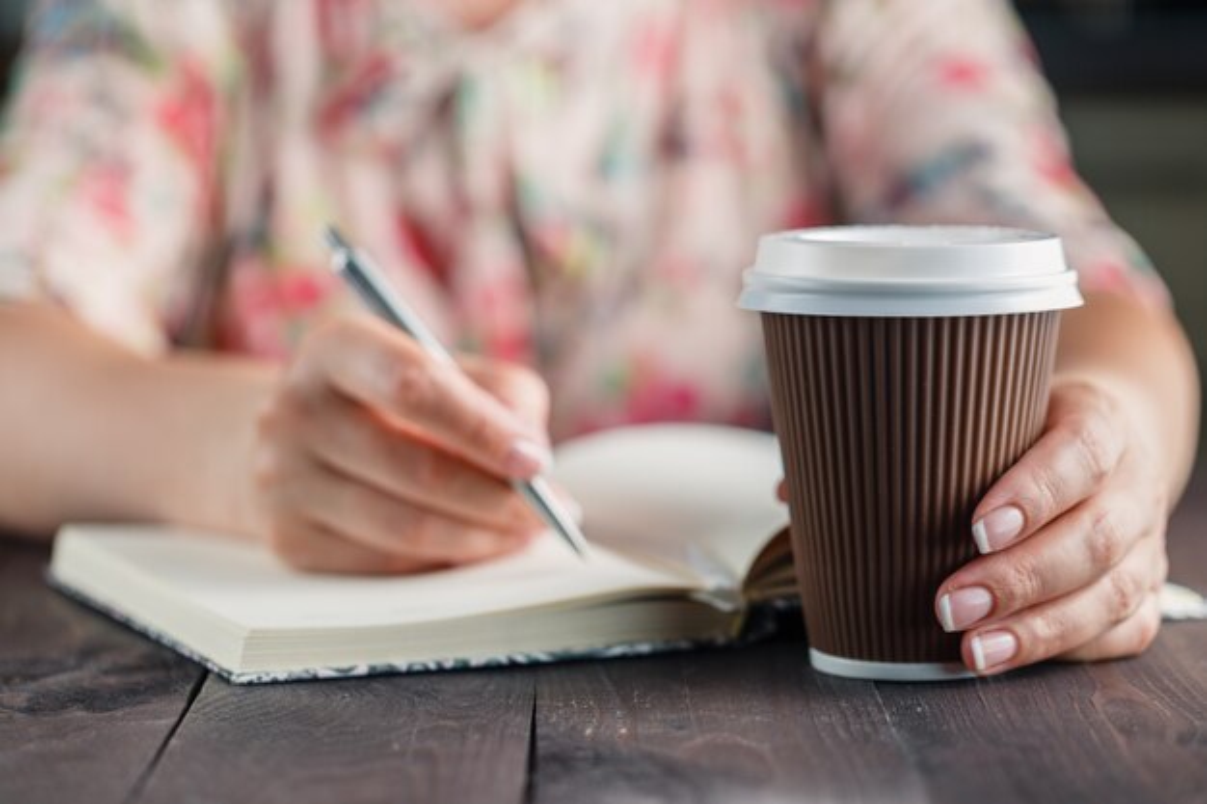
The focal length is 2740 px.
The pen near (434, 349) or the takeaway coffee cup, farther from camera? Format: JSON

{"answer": "pen"}

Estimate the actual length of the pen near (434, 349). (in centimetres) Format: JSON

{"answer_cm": 12.9}

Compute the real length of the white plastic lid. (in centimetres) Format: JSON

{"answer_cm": 8.8}

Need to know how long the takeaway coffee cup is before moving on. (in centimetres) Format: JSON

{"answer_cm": 12.2}

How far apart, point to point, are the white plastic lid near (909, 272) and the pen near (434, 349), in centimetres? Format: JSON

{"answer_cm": 18.7}

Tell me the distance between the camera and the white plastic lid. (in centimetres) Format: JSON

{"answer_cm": 72.6}

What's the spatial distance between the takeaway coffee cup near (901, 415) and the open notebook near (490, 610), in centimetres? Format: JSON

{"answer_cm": 13.8}

